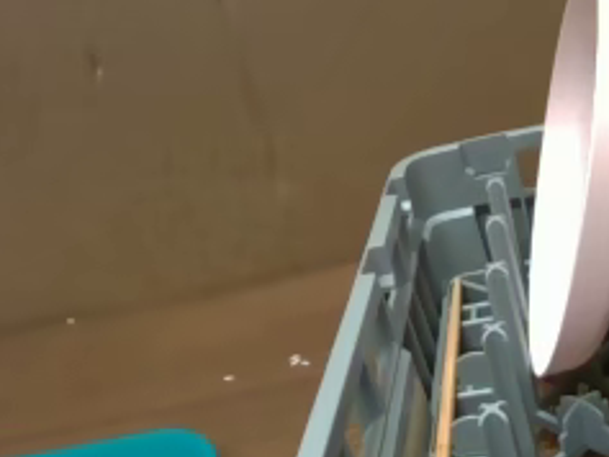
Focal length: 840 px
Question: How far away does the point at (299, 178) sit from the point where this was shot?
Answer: It's about 63 cm away.

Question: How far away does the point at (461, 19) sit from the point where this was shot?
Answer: It's about 56 cm away.

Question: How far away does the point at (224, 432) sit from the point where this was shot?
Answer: It's about 48 cm away.

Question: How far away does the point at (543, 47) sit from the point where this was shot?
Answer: It's about 56 cm away.

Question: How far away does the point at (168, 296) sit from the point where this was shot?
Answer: It's about 69 cm away.

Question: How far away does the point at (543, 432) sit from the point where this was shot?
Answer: It's about 38 cm away.

